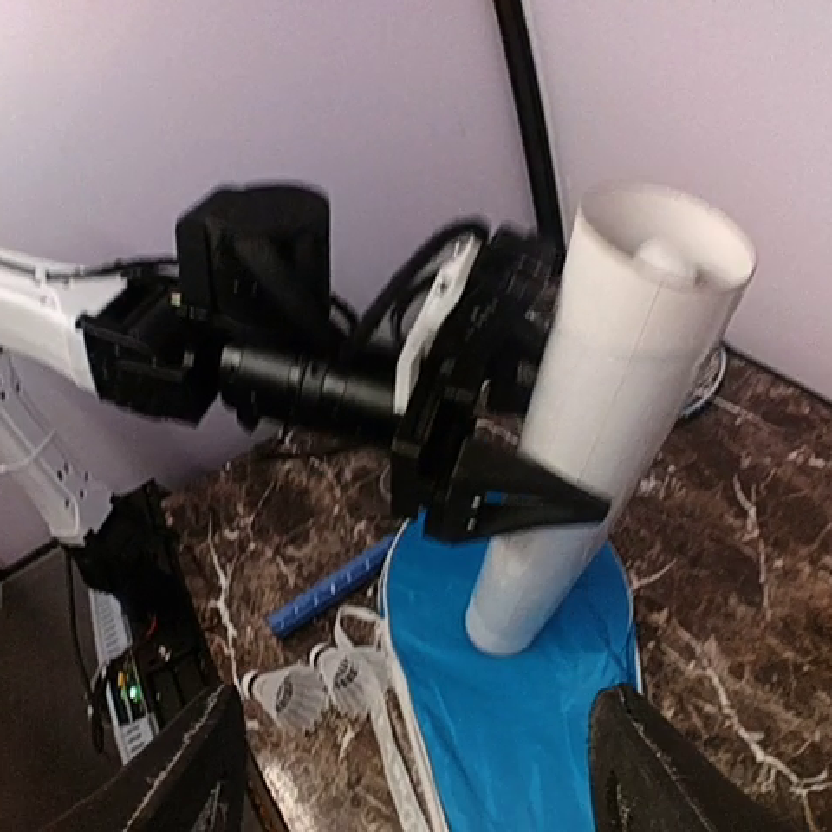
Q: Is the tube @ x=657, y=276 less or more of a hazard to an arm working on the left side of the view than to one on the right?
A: Less
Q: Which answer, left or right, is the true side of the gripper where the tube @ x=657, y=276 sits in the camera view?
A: Right
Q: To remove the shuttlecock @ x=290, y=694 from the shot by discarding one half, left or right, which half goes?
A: Left
